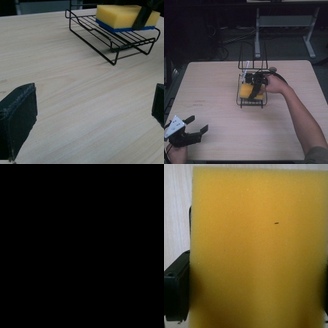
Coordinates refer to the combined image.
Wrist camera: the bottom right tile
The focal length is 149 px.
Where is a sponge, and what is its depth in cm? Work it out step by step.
Location: (260, 249)
Opposite edges: (191, 247), (327, 251)
Apparent size = sqrt((327 - 191)^2 + (251 - 247)^2) = 136 px
Physical size: about 7.0 cm
Depth = focal length * physical size / apparent size = 149 * 7.0 / 136 = 7.7 cm
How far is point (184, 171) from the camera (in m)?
0.168
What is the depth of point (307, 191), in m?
0.072
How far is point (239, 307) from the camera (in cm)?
7.6
